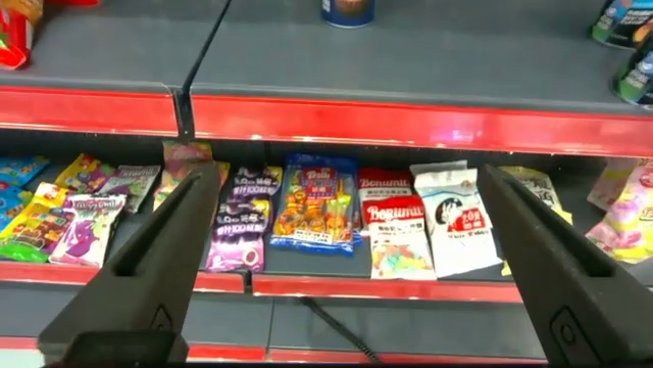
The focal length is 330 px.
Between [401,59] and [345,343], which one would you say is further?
[345,343]

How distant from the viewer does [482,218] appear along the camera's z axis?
674mm

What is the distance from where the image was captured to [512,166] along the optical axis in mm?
802

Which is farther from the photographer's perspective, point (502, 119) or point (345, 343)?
point (345, 343)

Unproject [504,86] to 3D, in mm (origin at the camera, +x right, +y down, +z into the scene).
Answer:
(177, -105, 328)

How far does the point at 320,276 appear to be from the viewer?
2.055ft

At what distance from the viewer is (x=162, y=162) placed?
2.604ft

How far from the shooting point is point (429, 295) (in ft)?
2.126

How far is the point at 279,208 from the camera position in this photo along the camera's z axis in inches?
26.89

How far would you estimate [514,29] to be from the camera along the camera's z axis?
16.16 inches

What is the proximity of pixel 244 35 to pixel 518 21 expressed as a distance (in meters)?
0.347

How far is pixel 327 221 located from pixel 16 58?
0.495 meters

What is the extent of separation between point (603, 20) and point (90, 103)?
22.59 inches

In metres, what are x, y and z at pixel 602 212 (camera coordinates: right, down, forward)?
(0.621, 0.043, 0.744)

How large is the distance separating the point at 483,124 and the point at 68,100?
39.9 cm

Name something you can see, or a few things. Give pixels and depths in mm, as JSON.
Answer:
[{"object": "red edge strip", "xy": [409, 117], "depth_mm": 312}]

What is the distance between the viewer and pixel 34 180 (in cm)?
77.8

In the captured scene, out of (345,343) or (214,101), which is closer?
(214,101)
